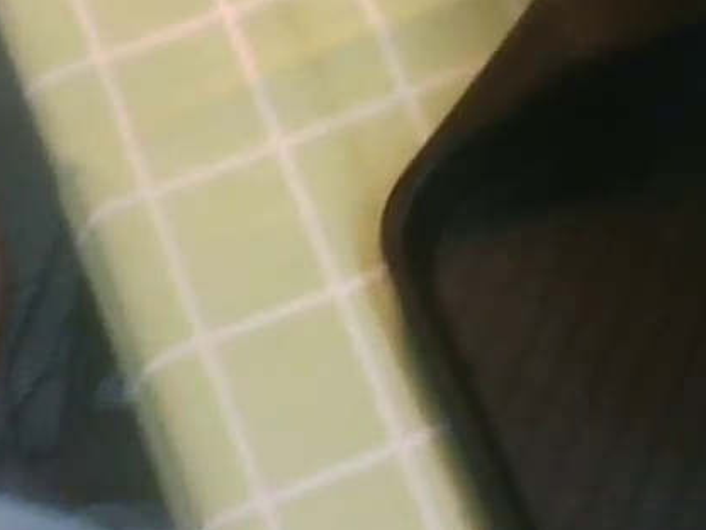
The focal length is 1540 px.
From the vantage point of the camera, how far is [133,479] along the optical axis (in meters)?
1.147

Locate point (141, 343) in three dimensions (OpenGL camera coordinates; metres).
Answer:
(-0.058, -0.022, -0.433)

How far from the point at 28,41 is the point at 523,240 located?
161 mm

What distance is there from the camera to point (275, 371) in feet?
1.392

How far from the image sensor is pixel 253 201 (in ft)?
1.454

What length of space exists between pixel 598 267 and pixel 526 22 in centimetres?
7.0

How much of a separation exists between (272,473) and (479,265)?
0.263 ft

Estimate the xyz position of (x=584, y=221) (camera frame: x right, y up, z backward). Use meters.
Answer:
(0.065, 0.012, -0.427)

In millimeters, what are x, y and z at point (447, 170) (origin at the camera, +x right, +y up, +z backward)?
(26, 26, -423)

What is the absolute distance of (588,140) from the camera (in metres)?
0.433

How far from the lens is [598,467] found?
402mm

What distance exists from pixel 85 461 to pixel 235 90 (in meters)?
0.745

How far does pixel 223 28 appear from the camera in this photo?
0.465 m

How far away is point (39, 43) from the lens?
18.55 inches

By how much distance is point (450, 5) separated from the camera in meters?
0.458

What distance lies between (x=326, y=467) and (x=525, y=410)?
0.181 ft

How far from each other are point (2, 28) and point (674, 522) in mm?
247

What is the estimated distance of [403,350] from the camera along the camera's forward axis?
0.422m
